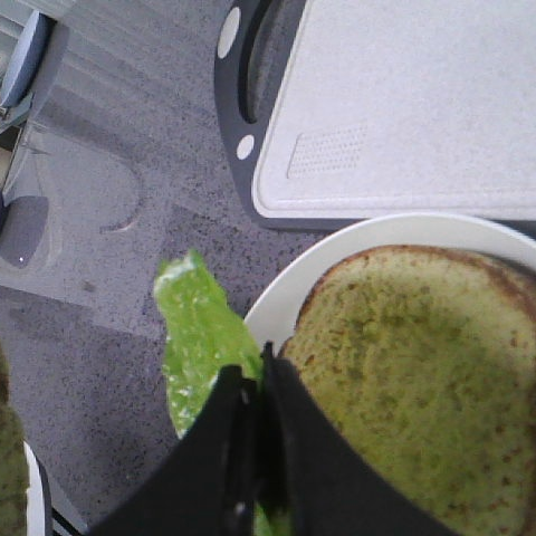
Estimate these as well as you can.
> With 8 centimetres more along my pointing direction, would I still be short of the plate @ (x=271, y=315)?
Yep
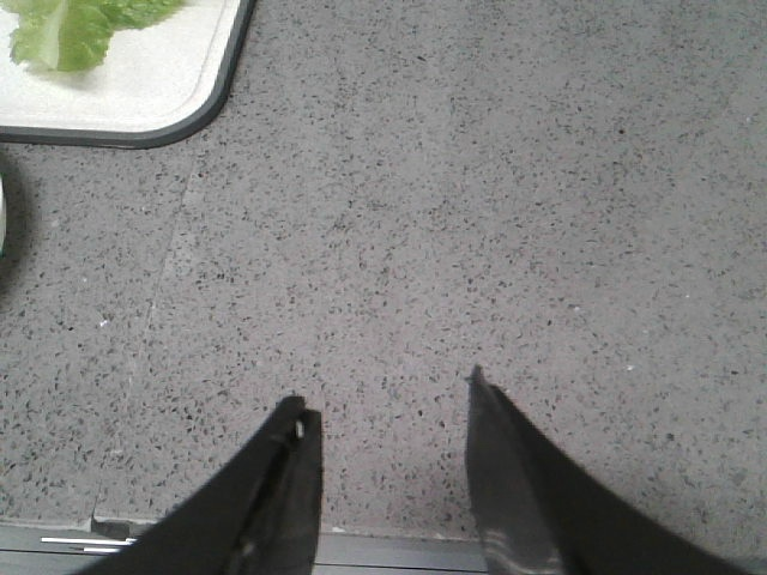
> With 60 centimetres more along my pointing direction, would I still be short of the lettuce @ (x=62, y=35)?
Nope
